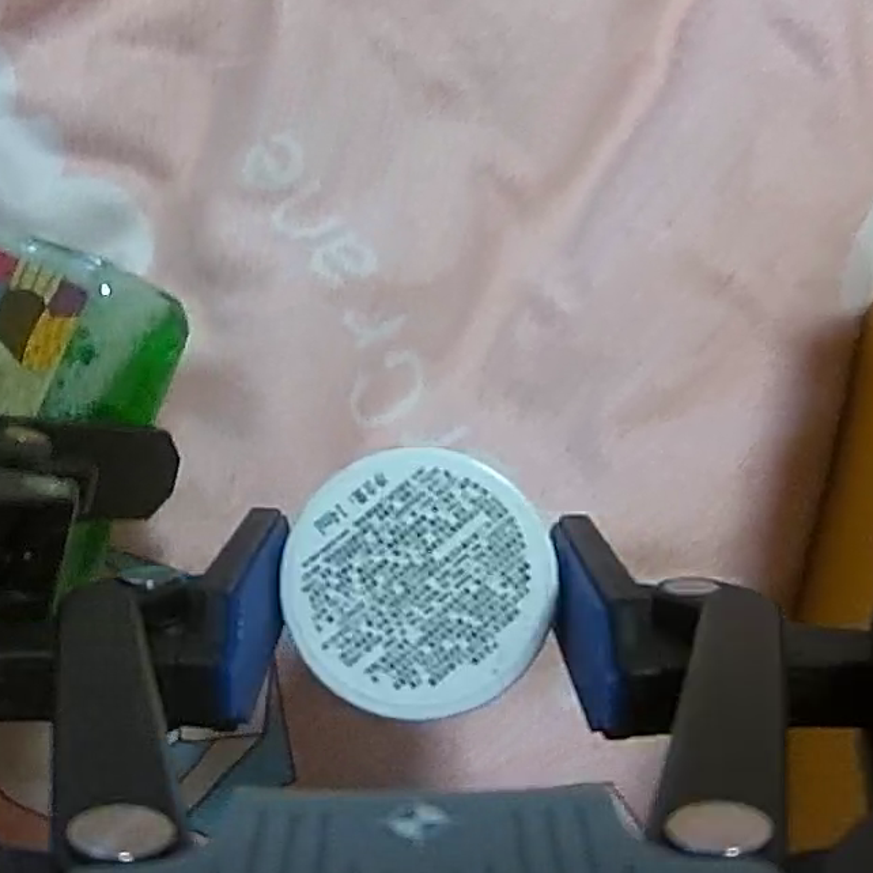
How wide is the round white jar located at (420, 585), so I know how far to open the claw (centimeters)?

3.4 cm

